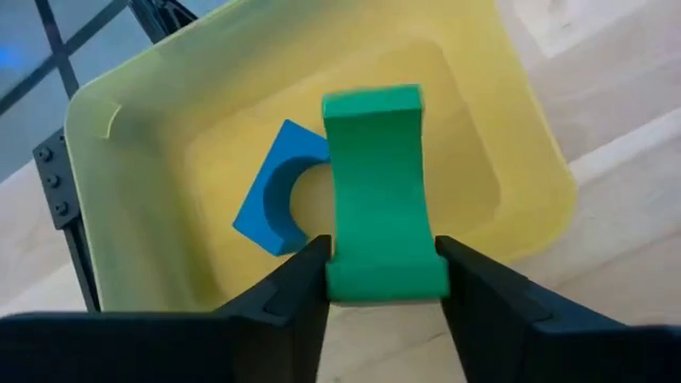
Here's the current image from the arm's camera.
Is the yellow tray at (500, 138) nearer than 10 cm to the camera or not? no
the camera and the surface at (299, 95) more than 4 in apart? yes
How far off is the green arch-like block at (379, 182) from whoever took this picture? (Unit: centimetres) around 9.6 cm
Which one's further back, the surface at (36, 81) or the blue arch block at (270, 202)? the surface at (36, 81)
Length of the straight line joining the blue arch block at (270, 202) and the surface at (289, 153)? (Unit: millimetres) around 27 mm
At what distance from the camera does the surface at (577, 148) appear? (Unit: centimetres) around 16.0 cm
